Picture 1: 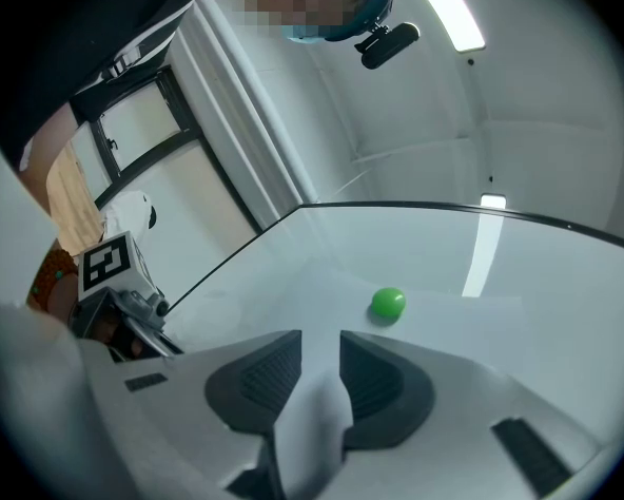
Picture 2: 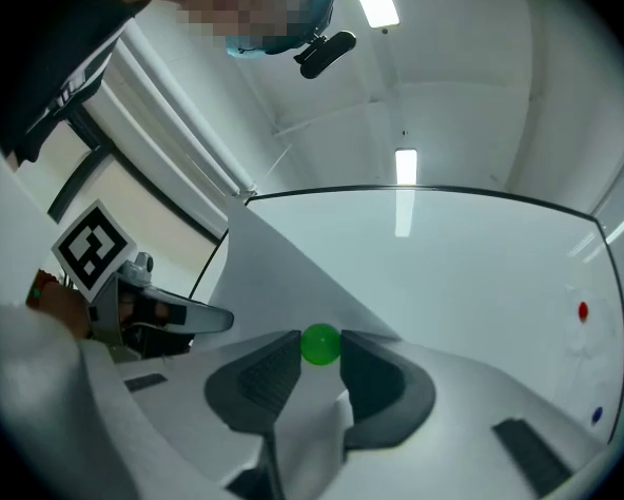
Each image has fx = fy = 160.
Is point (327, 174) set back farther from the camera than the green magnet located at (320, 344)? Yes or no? Yes.
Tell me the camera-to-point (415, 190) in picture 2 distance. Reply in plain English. Around 32.5 centimeters.
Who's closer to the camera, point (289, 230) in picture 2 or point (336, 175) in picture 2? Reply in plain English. Pretty sure it's point (289, 230) in picture 2.
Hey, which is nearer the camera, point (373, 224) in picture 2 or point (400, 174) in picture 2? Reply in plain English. Point (373, 224) in picture 2 is nearer.
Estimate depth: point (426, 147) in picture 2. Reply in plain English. 139.4 centimeters.
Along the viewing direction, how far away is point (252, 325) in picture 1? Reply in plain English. Point (252, 325) in picture 1 sits about 18.2 centimeters away.
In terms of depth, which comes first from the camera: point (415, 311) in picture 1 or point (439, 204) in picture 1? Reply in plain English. It looks like point (415, 311) in picture 1 is nearer.
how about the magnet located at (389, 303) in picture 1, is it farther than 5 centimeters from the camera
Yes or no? Yes.
